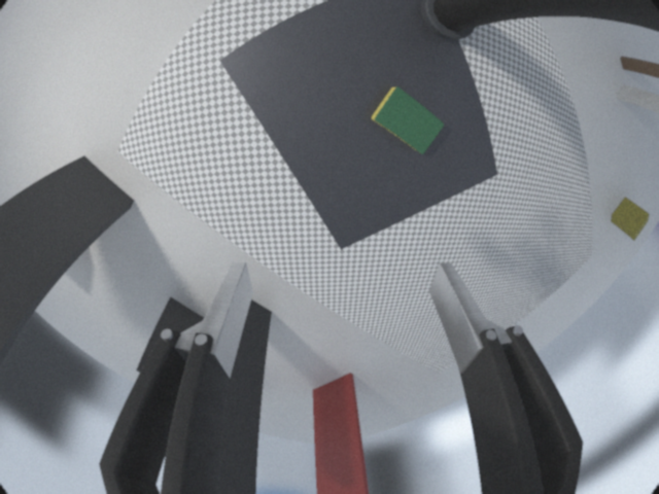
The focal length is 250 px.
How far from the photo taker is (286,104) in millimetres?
326

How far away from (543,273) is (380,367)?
7.044 feet

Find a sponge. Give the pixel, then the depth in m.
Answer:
(408, 119), 0.324 m

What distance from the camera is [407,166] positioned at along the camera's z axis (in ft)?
1.28

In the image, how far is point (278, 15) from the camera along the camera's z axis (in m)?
0.25

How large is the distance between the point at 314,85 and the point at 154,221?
1.46m

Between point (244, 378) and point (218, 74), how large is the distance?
4.571ft

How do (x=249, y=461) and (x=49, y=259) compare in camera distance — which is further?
(x=249, y=461)

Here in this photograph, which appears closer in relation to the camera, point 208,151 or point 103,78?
point 208,151

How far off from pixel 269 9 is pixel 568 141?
2.119 feet

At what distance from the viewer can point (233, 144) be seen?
35.3cm

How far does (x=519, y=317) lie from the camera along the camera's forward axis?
2.250 ft

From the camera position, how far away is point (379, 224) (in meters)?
0.45

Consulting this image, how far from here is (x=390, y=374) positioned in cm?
247.7

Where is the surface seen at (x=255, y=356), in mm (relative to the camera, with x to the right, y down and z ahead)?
(-447, 665, 1388)

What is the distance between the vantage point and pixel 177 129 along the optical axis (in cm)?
32.6

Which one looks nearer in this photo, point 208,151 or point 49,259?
point 208,151

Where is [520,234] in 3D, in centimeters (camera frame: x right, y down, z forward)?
(45.8, -3.1, 48.4)
